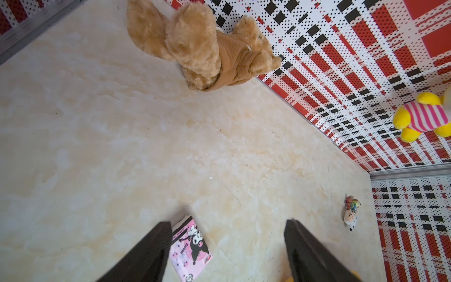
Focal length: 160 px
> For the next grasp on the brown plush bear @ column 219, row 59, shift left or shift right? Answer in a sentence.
Relative to my fingers, the brown plush bear @ column 219, row 59 is on my left.
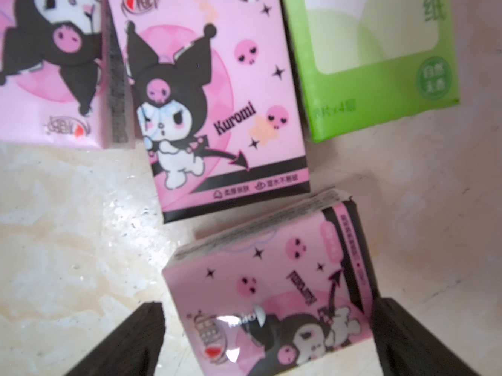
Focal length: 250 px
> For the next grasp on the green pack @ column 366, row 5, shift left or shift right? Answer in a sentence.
Relative to my fingers, the green pack @ column 366, row 5 is on my right.
